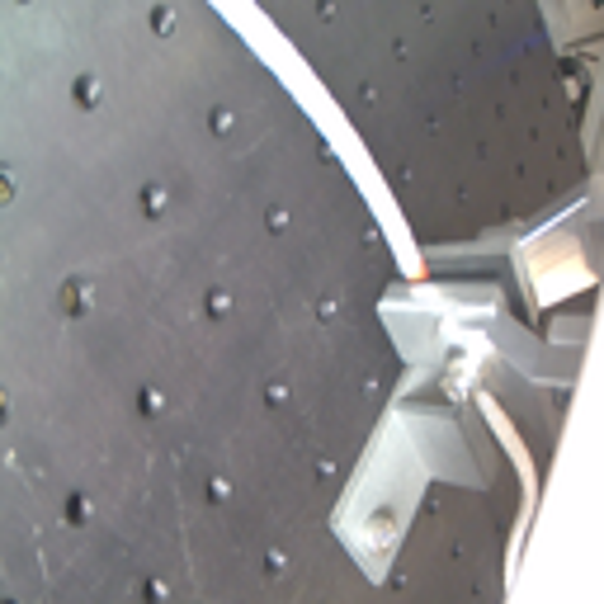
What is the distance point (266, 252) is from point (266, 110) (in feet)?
0.093

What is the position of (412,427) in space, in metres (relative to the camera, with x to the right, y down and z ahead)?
(0.035, 0.028, 0.152)

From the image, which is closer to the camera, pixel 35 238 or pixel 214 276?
pixel 35 238

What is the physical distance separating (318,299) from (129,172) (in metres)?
0.060

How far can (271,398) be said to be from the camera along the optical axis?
0.133 meters

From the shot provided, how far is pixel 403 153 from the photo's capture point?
0.163 metres

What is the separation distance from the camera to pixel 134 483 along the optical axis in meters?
0.106

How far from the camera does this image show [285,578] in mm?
131

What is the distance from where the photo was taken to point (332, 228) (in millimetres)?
143

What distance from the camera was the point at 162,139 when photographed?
11.2 cm

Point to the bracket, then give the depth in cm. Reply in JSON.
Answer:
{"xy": [412, 460], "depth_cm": 15.9}

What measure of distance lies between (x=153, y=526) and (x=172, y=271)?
45 millimetres

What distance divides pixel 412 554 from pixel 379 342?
5.9 centimetres

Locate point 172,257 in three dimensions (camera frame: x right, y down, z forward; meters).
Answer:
(-0.029, -0.008, 0.113)

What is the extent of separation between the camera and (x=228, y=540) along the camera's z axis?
0.121 m

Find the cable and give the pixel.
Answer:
[332,125]

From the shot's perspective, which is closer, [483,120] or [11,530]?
[11,530]

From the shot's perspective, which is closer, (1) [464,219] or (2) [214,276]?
(2) [214,276]

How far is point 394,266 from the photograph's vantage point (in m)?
0.158
